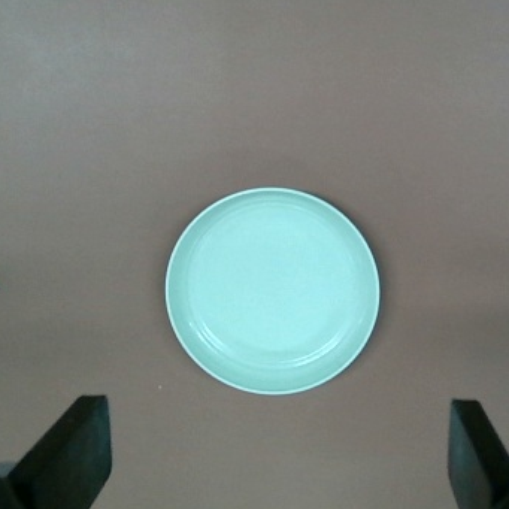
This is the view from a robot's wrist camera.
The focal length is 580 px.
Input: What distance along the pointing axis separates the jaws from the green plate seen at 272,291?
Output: 0.386 m
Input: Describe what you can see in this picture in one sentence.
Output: A round, pale mint-green plate sits on a plain brownish-grey surface, with my two dark gripper fingers showing at the bottom corners.
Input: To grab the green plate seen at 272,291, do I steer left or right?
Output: Left
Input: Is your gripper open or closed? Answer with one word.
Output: Open
